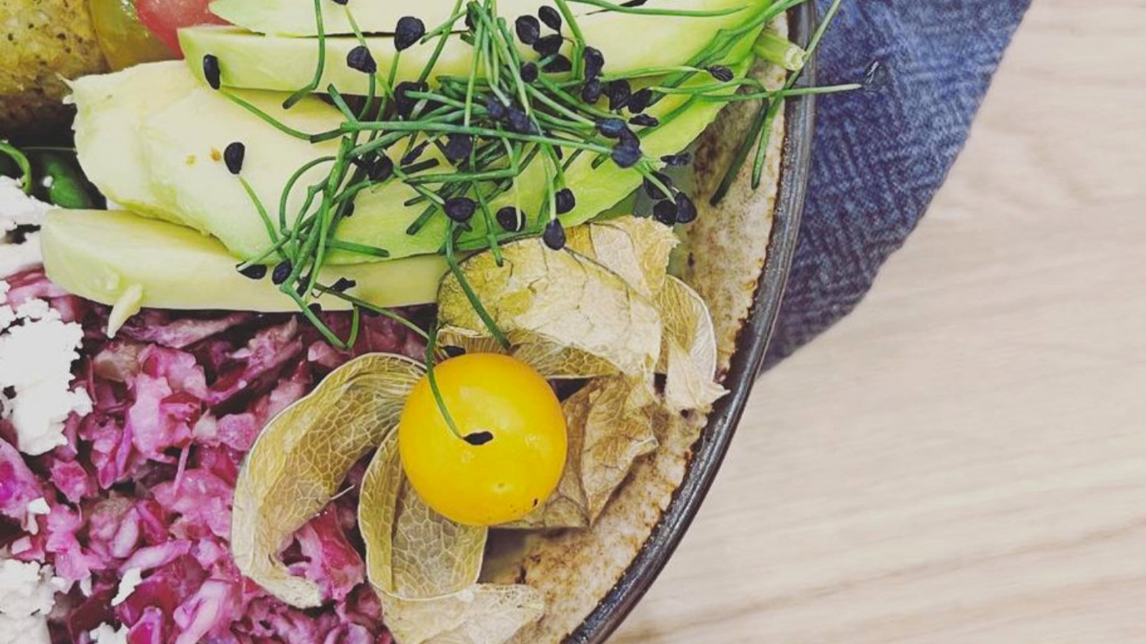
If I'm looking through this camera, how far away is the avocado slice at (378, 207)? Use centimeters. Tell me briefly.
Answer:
Its depth is about 24.7 cm.
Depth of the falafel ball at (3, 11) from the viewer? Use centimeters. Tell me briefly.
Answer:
That's 26.2 cm.
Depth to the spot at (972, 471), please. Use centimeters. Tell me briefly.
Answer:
About 31.4 cm.
